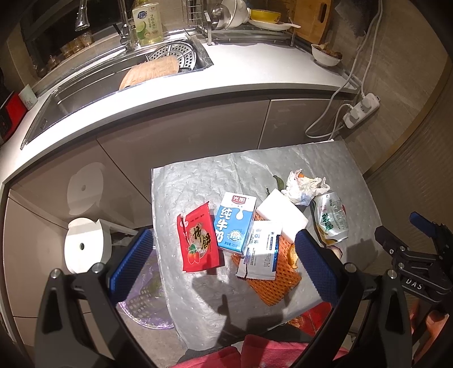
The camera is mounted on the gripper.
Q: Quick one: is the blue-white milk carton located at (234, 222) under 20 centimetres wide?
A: Yes.
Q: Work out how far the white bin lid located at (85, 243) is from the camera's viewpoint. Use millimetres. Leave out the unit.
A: 557
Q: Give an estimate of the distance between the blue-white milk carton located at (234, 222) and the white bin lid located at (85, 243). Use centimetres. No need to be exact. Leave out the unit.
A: 71
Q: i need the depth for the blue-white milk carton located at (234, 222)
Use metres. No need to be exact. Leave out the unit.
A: 0.30
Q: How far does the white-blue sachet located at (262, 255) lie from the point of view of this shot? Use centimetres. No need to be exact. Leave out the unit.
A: 28
